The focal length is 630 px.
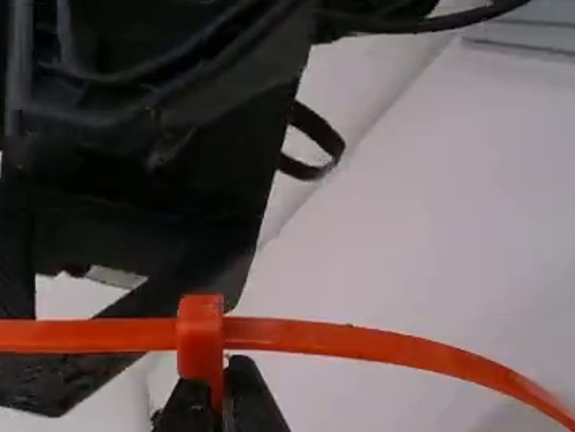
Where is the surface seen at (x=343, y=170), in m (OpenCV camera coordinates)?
(0.080, -0.068, 0.926)

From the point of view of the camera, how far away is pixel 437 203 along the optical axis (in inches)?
28.09

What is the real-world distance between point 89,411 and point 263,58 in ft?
2.51

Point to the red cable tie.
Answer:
(198, 332)

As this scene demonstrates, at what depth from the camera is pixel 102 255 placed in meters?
0.15

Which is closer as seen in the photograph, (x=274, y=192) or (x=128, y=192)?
(x=128, y=192)

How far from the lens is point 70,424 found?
0.74 m

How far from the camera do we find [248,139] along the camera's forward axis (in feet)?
0.50

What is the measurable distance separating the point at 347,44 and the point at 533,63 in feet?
0.84

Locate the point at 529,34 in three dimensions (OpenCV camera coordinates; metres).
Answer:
(0.272, -0.207, 0.730)

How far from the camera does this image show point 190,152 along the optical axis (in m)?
0.15

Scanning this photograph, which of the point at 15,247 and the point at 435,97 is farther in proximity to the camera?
the point at 435,97

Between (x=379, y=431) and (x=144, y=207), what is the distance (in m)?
0.47

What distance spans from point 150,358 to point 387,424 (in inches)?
20.64

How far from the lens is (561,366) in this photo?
0.48m

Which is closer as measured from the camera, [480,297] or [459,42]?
[480,297]

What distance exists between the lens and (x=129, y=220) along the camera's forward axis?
15.2cm

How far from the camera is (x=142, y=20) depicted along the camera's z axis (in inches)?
4.97
